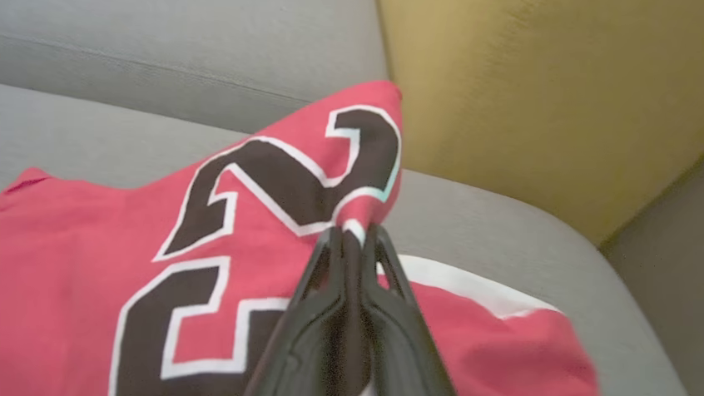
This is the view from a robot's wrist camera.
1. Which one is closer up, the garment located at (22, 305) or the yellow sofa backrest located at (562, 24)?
garment
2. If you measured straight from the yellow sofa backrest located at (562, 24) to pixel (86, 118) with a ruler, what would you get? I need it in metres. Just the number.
0.388
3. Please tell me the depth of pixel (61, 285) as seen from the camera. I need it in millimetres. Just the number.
153
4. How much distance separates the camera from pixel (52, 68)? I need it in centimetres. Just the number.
38.3
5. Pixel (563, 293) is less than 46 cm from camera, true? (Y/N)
Y
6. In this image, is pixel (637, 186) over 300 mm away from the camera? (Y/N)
Y
